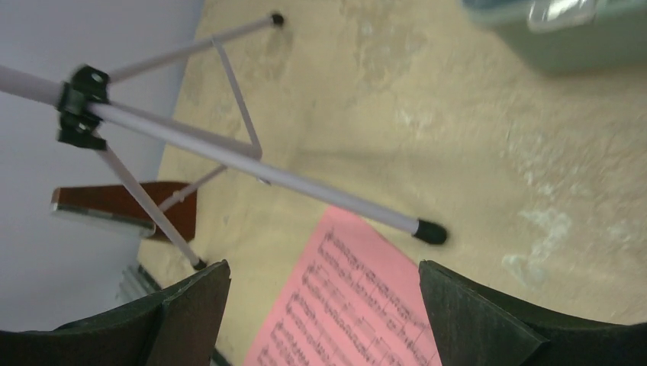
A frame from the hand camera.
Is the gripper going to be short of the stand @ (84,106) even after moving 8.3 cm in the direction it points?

Yep.

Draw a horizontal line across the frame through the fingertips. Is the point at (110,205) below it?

Nope.

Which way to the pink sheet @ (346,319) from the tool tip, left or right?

Right.

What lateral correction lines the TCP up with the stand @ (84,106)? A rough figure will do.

19 cm to the left.

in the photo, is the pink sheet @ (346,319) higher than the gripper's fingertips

Nope.

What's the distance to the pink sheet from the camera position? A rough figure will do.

34 cm.

